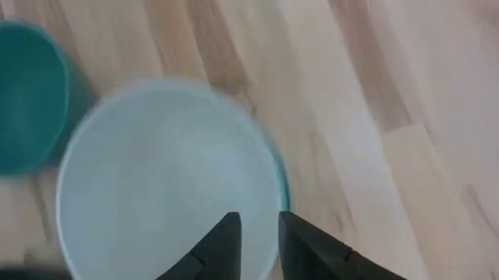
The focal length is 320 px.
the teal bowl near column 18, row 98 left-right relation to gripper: left
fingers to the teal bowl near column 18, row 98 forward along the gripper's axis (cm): 25.0
